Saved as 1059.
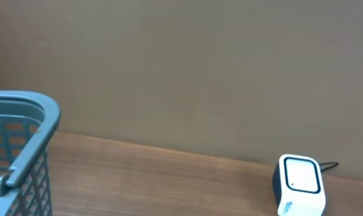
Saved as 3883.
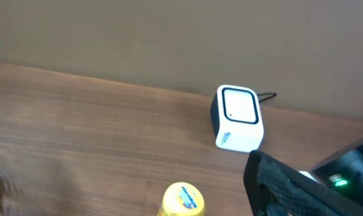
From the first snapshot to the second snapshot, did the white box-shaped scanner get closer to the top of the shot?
yes

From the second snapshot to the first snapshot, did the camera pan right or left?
left

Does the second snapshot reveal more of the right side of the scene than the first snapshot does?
yes

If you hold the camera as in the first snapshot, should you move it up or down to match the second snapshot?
down

